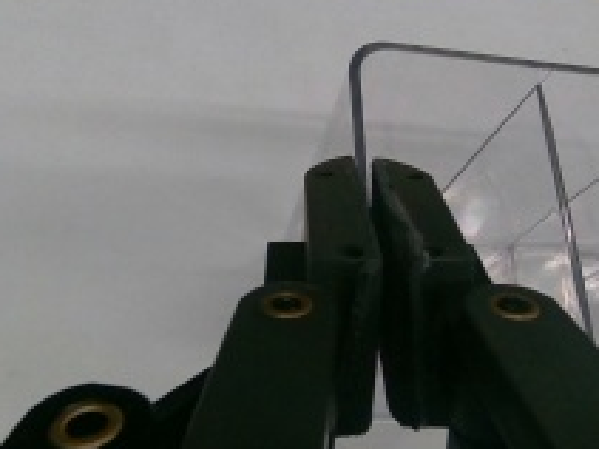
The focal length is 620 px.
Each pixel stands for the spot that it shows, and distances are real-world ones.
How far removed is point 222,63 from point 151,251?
0.080 meters

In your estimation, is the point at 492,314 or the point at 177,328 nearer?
the point at 492,314

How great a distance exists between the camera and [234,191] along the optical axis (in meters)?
0.215

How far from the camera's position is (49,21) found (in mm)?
229

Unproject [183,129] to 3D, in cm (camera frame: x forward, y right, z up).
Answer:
(22.1, -4.1, 3.4)

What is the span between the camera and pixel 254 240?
0.687ft

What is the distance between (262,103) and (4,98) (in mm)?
90

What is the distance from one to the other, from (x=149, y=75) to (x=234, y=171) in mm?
50

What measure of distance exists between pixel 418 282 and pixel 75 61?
0.184m

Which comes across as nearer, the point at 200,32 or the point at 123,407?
the point at 123,407

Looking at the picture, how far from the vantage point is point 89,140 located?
8.39 inches

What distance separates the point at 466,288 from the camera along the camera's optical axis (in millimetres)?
84

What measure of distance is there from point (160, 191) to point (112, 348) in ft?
0.177

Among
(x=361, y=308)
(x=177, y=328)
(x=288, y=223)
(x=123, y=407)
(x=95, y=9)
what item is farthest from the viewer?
(x=95, y=9)

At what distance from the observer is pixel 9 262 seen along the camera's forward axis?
19.2 centimetres

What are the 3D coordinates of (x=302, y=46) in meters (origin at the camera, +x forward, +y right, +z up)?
(0.245, 0.001, 0.071)

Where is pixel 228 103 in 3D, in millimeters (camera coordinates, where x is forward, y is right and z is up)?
(229, -26, 45)

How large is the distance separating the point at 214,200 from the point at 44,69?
0.078 meters

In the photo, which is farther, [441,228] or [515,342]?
[441,228]

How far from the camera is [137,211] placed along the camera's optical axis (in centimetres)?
20.6

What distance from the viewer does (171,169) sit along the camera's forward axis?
0.702 ft

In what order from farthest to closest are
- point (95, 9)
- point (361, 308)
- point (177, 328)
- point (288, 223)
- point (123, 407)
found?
point (95, 9)
point (288, 223)
point (177, 328)
point (361, 308)
point (123, 407)

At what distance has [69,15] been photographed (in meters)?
0.232
